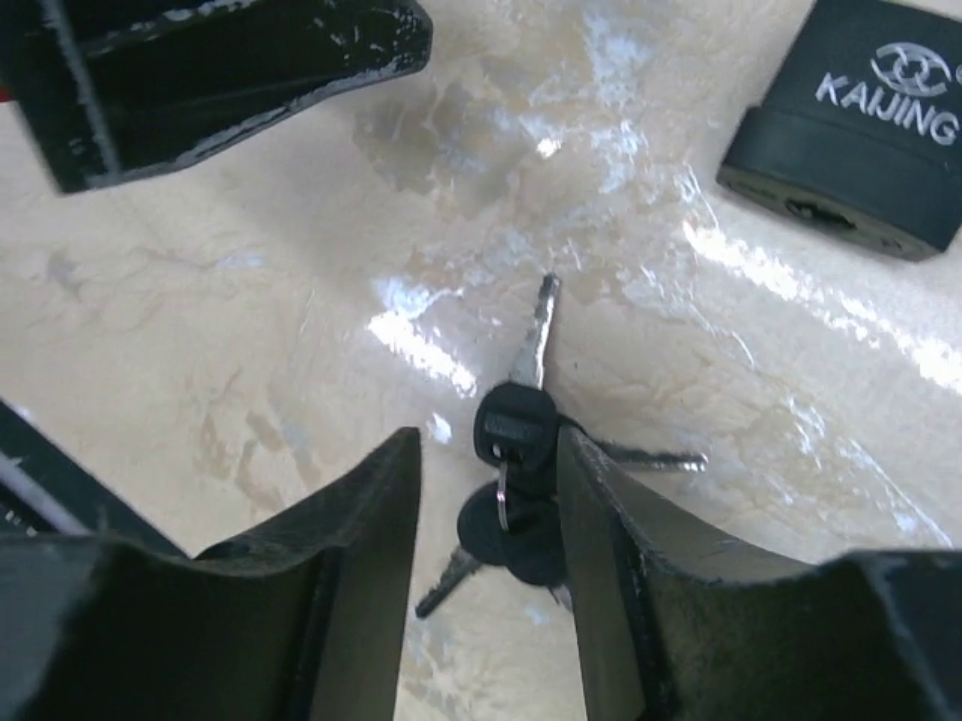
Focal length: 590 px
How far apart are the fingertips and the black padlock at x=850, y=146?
11.1 centimetres
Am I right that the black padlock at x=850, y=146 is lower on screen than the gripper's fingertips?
no
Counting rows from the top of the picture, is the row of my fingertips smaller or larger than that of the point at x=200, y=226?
larger
